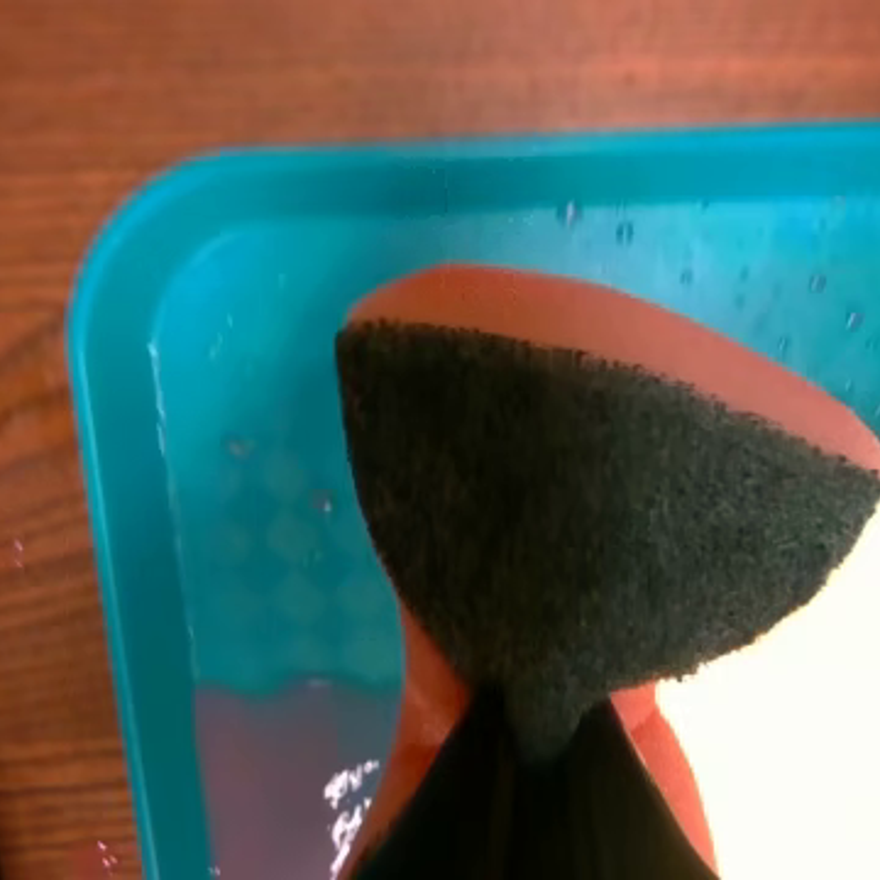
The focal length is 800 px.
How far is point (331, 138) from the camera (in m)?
0.204
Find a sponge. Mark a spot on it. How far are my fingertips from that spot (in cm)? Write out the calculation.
Where the fingertips would meet: pixel (527, 723), depth ≈ 9.5 cm
Sponge: pixel (612, 509), depth ≈ 7.8 cm
Forward = object depth - fingertip depth = 7.8 - 9.5 = -1.7 cm
Right of the fingertips ≈ 0.9 cm
Down from the fingertips ≈ -2.7 cm
Total distance = √(forward² + right² + down²) = √((-1.7)² + 0.9² + (-2.7)²) = 3.3 cm
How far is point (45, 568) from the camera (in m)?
0.214
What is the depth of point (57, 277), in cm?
20.3
